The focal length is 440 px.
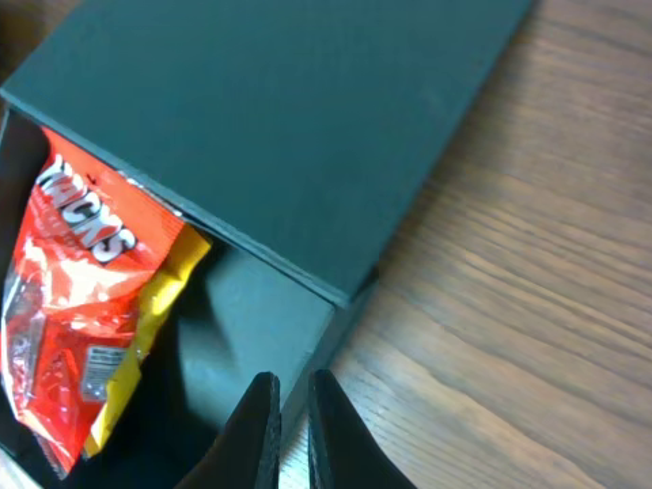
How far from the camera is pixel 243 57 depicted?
0.199m

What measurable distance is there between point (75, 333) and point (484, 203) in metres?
0.219

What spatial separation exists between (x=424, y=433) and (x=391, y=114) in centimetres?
16.8

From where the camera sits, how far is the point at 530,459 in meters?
0.229

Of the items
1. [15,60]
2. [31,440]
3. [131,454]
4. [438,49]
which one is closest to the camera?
[438,49]

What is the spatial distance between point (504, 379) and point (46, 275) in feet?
0.773

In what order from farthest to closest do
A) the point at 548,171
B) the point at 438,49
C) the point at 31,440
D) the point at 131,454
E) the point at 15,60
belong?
1. the point at 15,60
2. the point at 131,454
3. the point at 31,440
4. the point at 548,171
5. the point at 438,49

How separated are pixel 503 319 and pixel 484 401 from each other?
0.044 m

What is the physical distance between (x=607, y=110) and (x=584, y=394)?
132mm

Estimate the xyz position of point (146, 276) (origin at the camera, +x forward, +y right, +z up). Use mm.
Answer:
(201, -85, -15)

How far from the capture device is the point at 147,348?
0.265m

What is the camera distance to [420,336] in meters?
0.239

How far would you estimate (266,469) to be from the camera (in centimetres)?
6.3

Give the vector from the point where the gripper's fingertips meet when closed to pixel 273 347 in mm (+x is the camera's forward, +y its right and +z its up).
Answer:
(167, -23, -27)

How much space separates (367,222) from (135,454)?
0.227 metres

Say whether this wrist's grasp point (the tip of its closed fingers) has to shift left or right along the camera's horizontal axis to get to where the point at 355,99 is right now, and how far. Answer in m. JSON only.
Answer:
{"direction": "right", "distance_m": 0.021}

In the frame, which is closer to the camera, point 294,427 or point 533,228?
point 533,228

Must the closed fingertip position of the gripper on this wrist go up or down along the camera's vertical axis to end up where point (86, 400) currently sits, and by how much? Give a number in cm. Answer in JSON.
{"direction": "down", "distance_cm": 4.8}

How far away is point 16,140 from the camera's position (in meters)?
0.215

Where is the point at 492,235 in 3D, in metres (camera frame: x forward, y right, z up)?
(0.224, 0.081, 0.004)

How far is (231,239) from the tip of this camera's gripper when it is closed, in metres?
0.093

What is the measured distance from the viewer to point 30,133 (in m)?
0.219

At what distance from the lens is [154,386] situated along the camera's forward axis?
289 mm

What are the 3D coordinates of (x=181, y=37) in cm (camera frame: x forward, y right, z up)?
(20.5, -7.0, 10.0)

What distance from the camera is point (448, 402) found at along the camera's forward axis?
0.238 meters

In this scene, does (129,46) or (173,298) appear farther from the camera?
(173,298)

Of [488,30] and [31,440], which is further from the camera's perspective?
[31,440]
